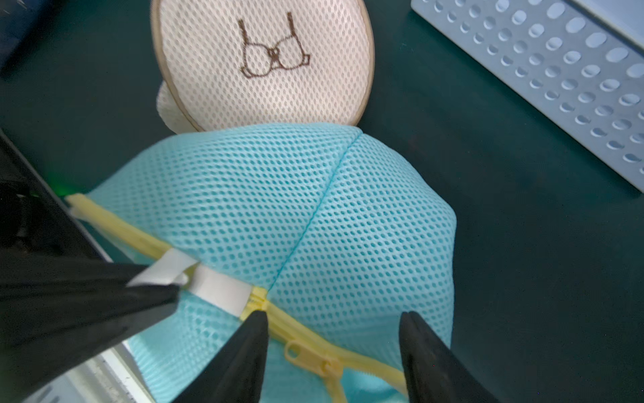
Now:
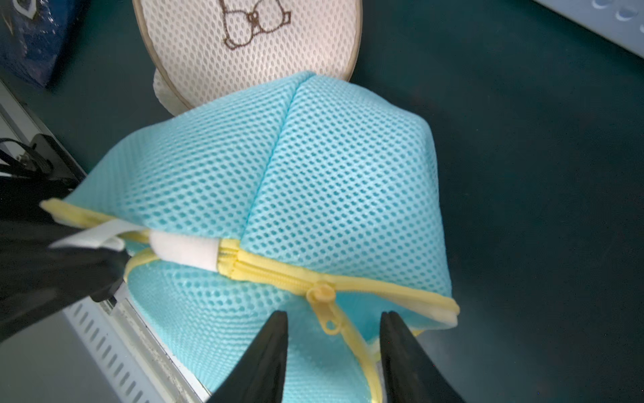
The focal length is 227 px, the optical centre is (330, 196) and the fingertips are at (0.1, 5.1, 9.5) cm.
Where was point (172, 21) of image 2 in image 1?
[191, 42]
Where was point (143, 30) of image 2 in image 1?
[157, 45]
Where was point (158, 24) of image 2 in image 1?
[176, 42]
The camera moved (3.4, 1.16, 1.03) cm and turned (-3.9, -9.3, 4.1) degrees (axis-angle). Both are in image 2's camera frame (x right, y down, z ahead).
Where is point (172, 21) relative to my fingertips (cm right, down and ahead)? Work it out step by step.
Same point in image 1: (191, 42)
Lens distortion: small
Corrected for the turn = (191, 42) rotated by (3.9, 9.3, -4.1) degrees = (222, 42)
Disparity in x = 222 − 172 = 50 px
Pixels from centre = 222 − 330 = -108 px
Depth = (focal length × move right − pixels from centre × move ahead) ÷ disparity = (227 × 3.4 − (-108) × 1.03) ÷ 50 = (771.8 − (-111.24)) ÷ 50 = 883.04 ÷ 50 = 17.7 cm
Right of the camera ≈ -12.4 cm
Down from the camera ≈ -12.8 cm
Offset = (right, down, depth) − fingertips = (-12.4, -12.8, 17.7) − (0.1, 5.1, 9.5) = (-12.5, -17.9, 8.2) cm
Is that point where the fingertips would close? no
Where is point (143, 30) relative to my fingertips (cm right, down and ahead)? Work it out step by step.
Same point in image 1: (157, 45)
Lens distortion: small
Corrected for the turn = (157, 45) rotated by (3.9, 9.3, -4.1) degrees = (194, 50)
Disparity in x = 194 − 143 = 51 px
Pixels from centre = 194 − 330 = -136 px
Depth = (focal length × move right − pixels from centre × move ahead) ÷ disparity = (227 × 3.4 − (-136) × 1.03) ÷ 51 = (771.8 − (-140.08)) ÷ 51 = 911.88 ÷ 51 = 17.9 cm
Right of the camera ≈ -14.9 cm
Down from the camera ≈ -12.2 cm
Offset = (right, down, depth) − fingertips = (-14.9, -12.2, 17.9) − (0.1, 5.1, 9.5) = (-15.0, -17.3, 8.4) cm
Is that point where the fingertips would close? no
